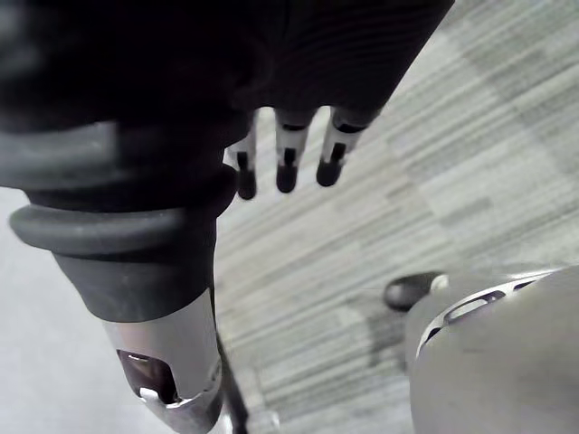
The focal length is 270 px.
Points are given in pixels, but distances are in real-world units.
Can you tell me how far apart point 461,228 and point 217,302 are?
0.499m

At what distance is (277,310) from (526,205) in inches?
18.33

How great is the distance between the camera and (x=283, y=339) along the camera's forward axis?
1.768ft

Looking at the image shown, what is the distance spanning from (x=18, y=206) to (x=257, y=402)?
1.743ft

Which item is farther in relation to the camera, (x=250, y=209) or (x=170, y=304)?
(x=250, y=209)

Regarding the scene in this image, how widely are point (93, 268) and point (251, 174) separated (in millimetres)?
105

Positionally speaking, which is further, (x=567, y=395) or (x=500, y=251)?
(x=500, y=251)

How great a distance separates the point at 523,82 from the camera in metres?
0.467

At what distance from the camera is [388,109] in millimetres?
544

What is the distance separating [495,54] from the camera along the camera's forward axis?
49.1cm

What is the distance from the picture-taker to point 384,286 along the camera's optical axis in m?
0.486

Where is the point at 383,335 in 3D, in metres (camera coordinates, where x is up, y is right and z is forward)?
(-0.189, 0.175, 0.474)

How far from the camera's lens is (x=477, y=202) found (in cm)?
45.9

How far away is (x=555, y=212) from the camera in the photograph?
0.420 m

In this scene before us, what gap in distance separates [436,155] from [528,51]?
0.790 feet

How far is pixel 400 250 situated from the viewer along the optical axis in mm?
487

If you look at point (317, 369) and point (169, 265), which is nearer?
point (169, 265)

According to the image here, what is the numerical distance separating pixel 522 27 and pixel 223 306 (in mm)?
791

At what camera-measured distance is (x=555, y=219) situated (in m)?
0.419

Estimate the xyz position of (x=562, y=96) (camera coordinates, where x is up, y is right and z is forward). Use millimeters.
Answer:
(218, 466, 442)

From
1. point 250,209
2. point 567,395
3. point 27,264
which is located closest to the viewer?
point 567,395

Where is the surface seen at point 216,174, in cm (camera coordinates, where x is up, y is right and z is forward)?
(1.2, -1.5, 6.2)

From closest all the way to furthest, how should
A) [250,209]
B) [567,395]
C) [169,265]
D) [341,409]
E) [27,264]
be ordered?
1. [169,265]
2. [567,395]
3. [27,264]
4. [341,409]
5. [250,209]
